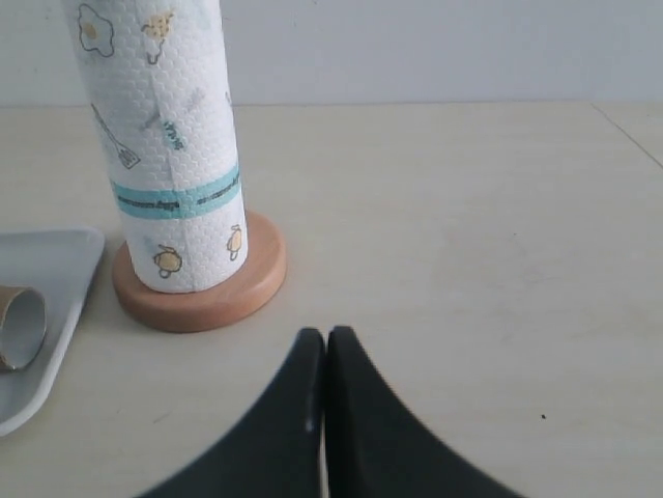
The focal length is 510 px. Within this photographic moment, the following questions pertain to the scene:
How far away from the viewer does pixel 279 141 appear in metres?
0.58

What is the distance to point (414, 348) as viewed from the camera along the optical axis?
0.34 metres

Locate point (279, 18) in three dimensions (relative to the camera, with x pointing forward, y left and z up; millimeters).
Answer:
(598, 59, 243)

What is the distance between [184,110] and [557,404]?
0.895ft

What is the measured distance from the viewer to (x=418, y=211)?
0.47 metres

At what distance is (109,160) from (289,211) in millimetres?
191

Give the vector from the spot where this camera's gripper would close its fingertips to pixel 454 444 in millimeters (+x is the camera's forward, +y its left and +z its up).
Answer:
(163, -69, -88)

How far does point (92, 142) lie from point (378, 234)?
35.6 cm

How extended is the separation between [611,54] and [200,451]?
2.081 feet

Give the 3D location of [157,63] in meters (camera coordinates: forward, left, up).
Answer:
(0.264, 0.088, 0.084)

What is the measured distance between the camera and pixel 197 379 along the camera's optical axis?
1.046 feet

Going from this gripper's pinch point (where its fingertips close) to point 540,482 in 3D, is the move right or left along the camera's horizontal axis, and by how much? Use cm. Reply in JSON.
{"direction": "right", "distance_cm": 10.9}

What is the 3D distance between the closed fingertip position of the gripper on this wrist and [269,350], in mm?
225

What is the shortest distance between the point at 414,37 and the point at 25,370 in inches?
20.45

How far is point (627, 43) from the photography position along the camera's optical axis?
2.034ft

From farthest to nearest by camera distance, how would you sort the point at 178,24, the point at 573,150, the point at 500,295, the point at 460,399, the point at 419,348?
1. the point at 573,150
2. the point at 500,295
3. the point at 419,348
4. the point at 460,399
5. the point at 178,24

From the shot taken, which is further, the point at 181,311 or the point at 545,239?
the point at 545,239

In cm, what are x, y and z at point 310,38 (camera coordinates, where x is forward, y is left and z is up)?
(61.2, 2.3, 22.4)

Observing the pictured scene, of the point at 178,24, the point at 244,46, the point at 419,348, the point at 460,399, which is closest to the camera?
the point at 178,24

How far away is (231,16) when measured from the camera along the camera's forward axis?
596 millimetres

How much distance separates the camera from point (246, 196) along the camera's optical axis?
0.49 metres

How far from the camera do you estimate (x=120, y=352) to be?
0.34 m

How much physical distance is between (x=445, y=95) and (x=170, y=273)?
17.88 inches

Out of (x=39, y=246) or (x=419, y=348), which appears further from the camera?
(x=39, y=246)

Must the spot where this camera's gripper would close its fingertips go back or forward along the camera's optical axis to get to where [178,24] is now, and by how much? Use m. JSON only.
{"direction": "forward", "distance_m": 0.139}

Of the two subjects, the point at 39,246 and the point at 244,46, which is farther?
the point at 244,46

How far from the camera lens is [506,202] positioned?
0.48 meters
